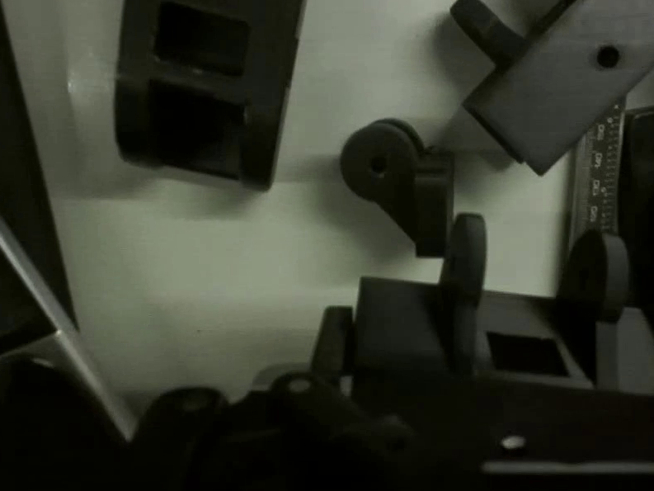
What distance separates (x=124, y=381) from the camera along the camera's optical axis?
9.61 inches

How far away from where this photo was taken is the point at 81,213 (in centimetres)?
22.5

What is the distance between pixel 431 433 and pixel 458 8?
13.8 centimetres

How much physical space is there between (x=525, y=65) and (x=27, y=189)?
0.526 feet

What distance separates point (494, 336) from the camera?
0.451ft

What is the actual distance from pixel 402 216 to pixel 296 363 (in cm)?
8.3

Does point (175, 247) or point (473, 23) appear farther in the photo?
point (175, 247)

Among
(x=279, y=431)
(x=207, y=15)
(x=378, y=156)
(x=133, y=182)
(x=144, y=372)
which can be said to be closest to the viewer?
(x=279, y=431)

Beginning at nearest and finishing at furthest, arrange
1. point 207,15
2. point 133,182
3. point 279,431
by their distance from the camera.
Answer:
point 279,431, point 207,15, point 133,182

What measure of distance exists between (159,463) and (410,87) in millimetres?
158

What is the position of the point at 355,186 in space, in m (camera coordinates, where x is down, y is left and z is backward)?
(-0.019, -0.009, -0.198)

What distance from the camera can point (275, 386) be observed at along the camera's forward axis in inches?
4.65

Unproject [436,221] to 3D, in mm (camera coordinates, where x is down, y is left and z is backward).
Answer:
(-8, -35, -189)

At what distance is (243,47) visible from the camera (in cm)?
17.1

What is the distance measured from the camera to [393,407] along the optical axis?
0.422 ft

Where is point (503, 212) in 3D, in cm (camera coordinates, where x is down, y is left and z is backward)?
(-1.3, -6.8, -22.7)

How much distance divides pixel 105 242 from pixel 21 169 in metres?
0.04

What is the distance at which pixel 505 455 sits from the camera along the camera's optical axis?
0.13m

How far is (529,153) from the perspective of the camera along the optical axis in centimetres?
18.5

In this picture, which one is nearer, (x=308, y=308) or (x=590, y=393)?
(x=590, y=393)

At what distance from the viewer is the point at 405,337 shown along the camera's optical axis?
0.442 ft

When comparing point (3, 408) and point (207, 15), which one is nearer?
point (207, 15)

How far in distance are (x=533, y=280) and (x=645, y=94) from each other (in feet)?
0.27
